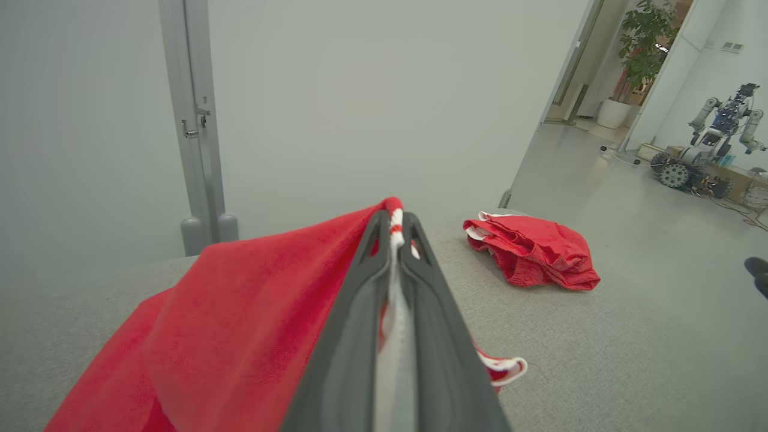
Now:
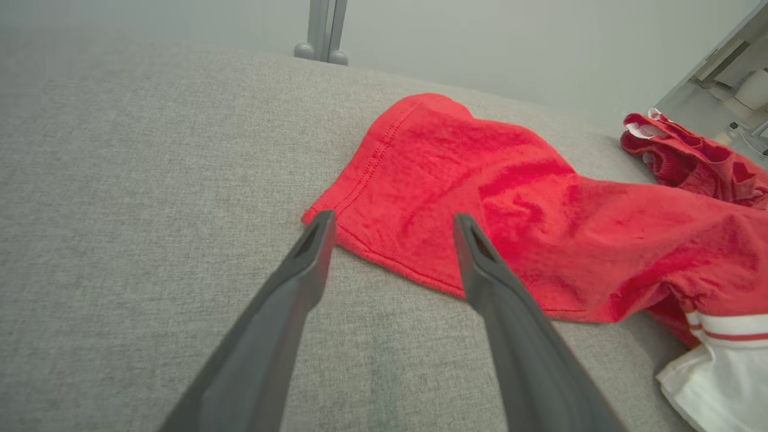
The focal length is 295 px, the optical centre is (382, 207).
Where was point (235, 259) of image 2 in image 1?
out of view
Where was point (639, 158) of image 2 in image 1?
[486, 252]
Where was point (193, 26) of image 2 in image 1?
[75, 230]
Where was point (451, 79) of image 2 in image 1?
[339, 203]
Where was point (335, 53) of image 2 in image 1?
[222, 217]
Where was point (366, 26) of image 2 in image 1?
[246, 187]
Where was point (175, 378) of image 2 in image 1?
out of view
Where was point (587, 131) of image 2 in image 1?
[438, 241]
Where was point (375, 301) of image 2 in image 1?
out of view
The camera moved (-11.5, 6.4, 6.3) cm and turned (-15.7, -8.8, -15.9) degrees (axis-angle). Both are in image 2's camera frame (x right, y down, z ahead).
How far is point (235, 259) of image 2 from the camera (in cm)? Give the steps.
Same point in image 1: out of view, so can't triangulate
Estimated depth: about 14.5 cm
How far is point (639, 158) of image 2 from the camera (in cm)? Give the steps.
Same point in image 1: (486, 252)
Lens distortion: too large to triangulate
Estimated depth: about 37.6 cm
